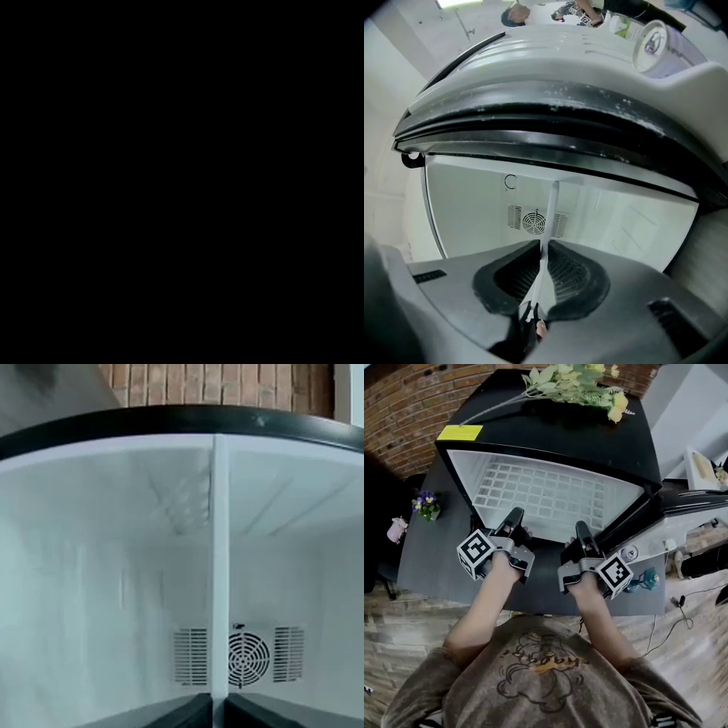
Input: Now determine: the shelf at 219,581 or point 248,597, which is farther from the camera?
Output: Point 248,597, I'd say.
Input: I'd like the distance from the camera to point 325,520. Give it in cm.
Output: That's 19 centimetres.
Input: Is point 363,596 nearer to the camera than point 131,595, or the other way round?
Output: Should be point 363,596.
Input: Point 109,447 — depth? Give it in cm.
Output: That's 12 centimetres.
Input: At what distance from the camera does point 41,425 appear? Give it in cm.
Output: Its depth is about 12 centimetres.
